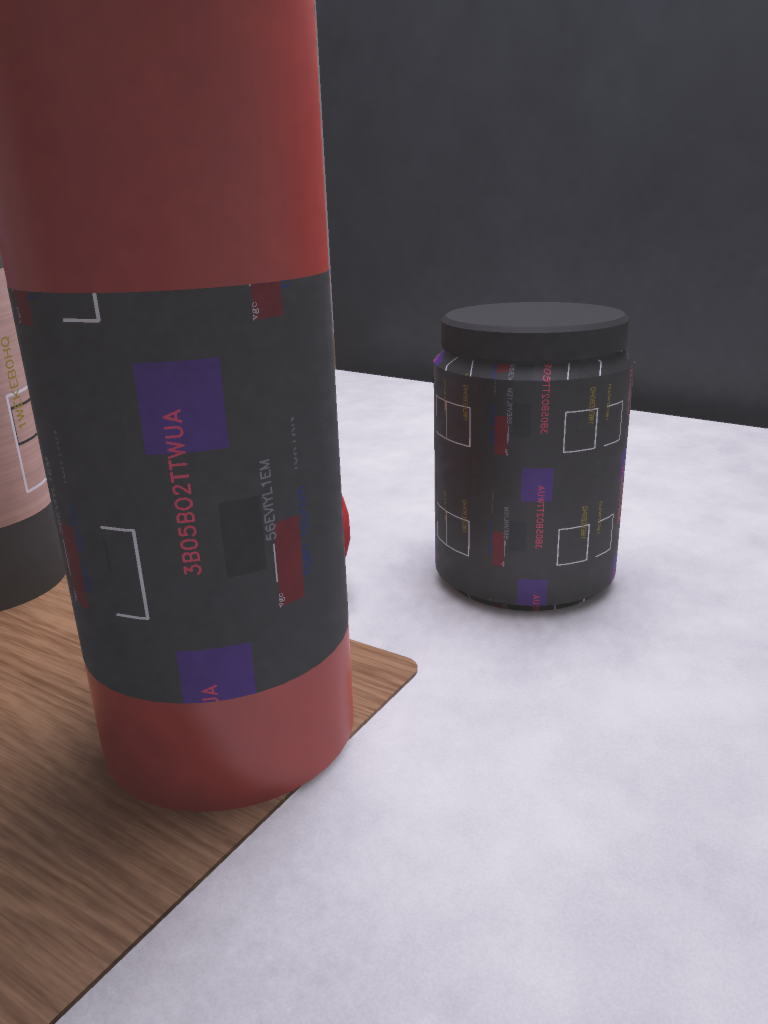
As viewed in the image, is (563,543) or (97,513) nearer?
(97,513)

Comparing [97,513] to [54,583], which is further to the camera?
[54,583]

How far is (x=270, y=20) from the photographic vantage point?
0.178 metres

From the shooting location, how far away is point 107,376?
191 millimetres

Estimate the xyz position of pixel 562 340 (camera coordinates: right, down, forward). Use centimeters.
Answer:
(7.0, -6.7, 30.6)

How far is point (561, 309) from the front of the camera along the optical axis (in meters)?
0.349

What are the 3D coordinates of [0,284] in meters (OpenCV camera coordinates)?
(-0.167, -0.099, 0.340)

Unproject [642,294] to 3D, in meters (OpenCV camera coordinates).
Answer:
(0.221, -0.186, 0.668)

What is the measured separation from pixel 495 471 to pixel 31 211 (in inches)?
7.92

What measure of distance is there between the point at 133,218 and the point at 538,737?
20.5 cm

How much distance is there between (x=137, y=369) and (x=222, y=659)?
84 millimetres

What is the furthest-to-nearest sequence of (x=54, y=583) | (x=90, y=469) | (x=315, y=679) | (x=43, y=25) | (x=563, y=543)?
(x=54, y=583)
(x=563, y=543)
(x=315, y=679)
(x=90, y=469)
(x=43, y=25)

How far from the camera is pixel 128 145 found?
17.2 cm

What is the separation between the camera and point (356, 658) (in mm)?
318

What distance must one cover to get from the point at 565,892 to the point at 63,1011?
128 mm

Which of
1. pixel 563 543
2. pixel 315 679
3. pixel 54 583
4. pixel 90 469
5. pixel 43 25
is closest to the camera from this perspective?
pixel 43 25

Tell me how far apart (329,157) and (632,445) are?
1.559 ft

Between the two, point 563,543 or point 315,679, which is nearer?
point 315,679

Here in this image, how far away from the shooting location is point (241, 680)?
0.226m

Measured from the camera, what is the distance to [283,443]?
0.690 ft

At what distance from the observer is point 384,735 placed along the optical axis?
27.5 cm

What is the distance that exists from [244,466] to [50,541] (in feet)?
0.721

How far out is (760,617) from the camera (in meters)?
0.342
